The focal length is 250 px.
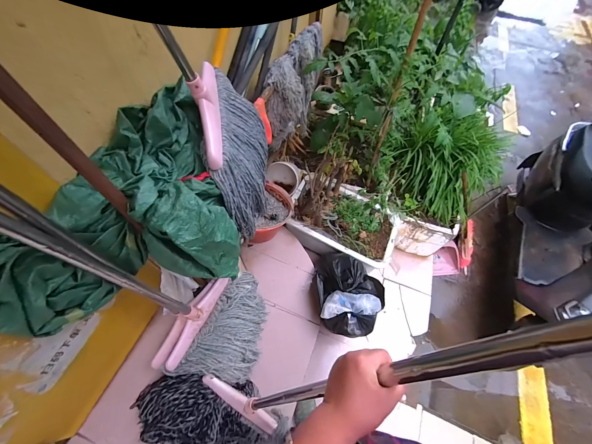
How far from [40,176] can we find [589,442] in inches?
90.00

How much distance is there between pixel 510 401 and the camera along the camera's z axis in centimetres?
129.0

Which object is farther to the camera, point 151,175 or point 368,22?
point 368,22

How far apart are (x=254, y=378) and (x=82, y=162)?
941 mm

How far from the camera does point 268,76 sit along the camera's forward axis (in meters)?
0.893

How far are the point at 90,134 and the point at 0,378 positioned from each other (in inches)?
19.36

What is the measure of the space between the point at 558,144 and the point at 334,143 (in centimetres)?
139.1

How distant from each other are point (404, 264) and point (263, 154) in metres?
1.121

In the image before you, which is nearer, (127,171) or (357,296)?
(127,171)

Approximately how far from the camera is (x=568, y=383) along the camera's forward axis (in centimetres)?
136.3

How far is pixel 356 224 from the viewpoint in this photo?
1.280m

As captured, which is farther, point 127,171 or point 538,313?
point 538,313

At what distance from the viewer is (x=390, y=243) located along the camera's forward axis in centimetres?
122.4

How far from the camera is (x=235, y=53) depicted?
819 millimetres

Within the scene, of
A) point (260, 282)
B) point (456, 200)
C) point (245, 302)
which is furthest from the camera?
point (456, 200)

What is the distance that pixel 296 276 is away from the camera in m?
1.154

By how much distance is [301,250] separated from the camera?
119.1cm

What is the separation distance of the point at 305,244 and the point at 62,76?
97.1 cm

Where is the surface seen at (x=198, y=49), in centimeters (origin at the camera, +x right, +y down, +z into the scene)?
(-25.7, -45.5, 66.0)

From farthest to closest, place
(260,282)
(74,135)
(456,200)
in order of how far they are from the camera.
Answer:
(456,200) → (260,282) → (74,135)

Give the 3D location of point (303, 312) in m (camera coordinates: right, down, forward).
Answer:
(0.031, 0.389, 1.077)

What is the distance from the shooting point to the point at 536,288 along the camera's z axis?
1229 millimetres

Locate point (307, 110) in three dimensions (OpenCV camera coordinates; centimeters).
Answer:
(5.9, -55.3, 124.6)
